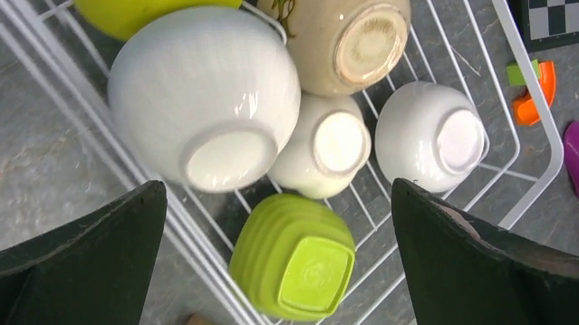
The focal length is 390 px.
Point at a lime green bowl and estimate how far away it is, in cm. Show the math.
Position in the image: (293, 262)
Opposite edges: (275, 316), (311, 200)
Size in pixels = √((311 − 275)² + (316 − 200)²) = 121 px
True size ≈ 9.2 cm
Distance = focal length × true size / size in pixels = 390 × 9.2 / 121 = 29.7 cm
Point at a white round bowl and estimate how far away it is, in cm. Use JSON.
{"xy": [324, 154], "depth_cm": 30.0}
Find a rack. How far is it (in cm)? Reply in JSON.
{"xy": [28, 11], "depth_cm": 26.8}
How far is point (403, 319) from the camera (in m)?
0.438
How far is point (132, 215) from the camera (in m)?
0.114
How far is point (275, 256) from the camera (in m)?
0.289
